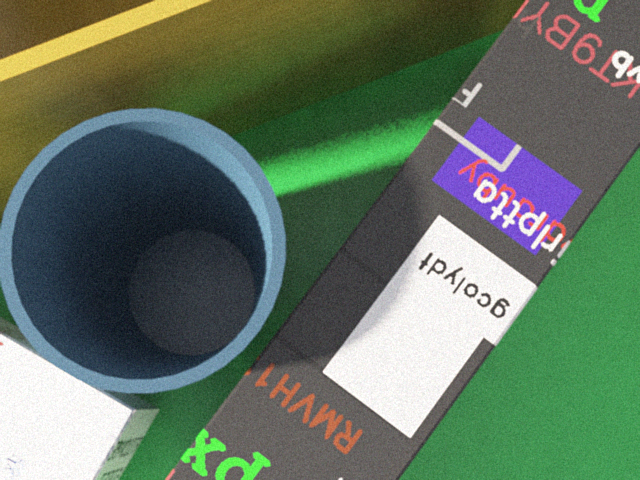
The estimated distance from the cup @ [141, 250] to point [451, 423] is 0.112 meters.
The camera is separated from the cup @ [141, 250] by 0.354 meters.
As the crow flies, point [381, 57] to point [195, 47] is 0.089 meters.
